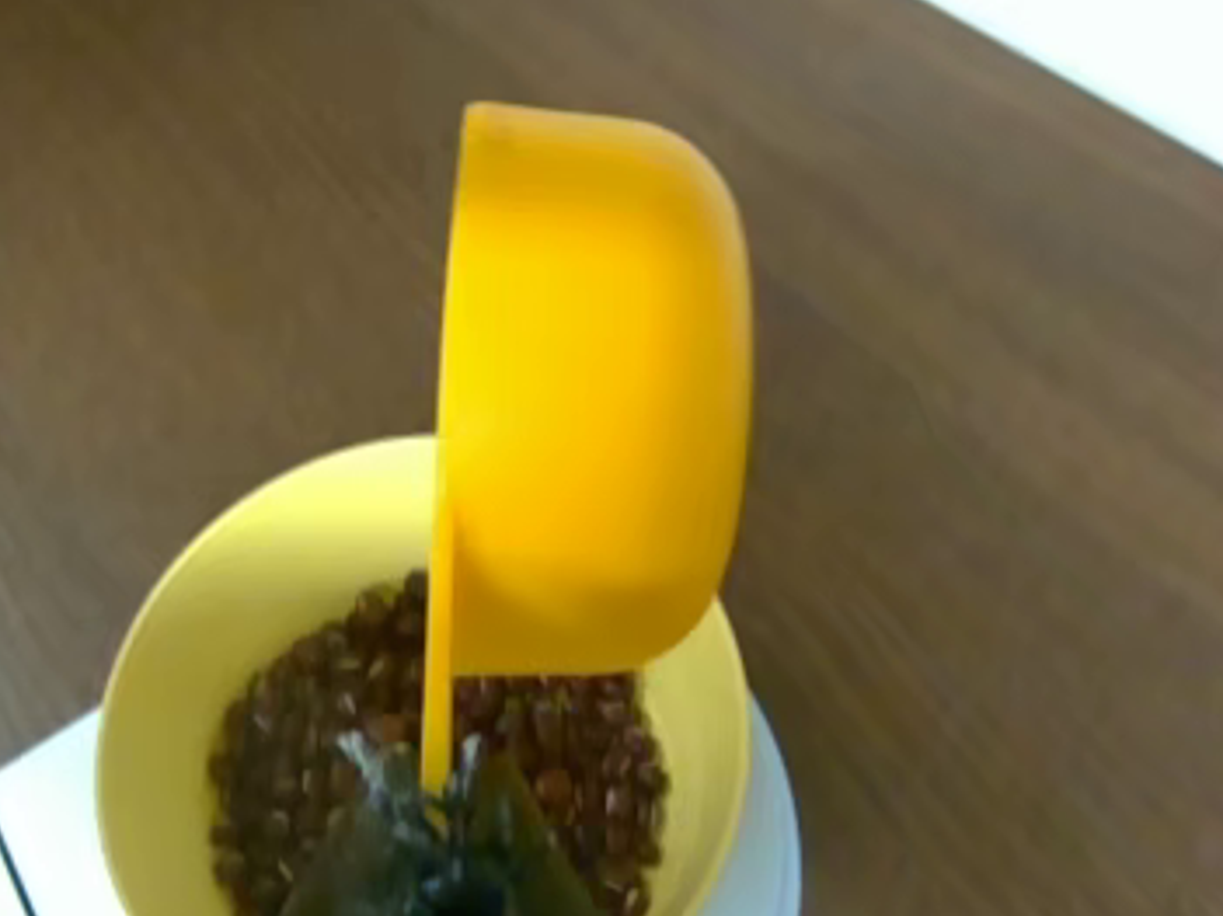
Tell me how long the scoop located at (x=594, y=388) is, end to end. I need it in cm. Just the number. 5.5
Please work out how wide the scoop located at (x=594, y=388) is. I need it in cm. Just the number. 2.9
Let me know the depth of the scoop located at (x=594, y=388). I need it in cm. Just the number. 10.1
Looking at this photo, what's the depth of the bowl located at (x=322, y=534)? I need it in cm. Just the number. 24.8
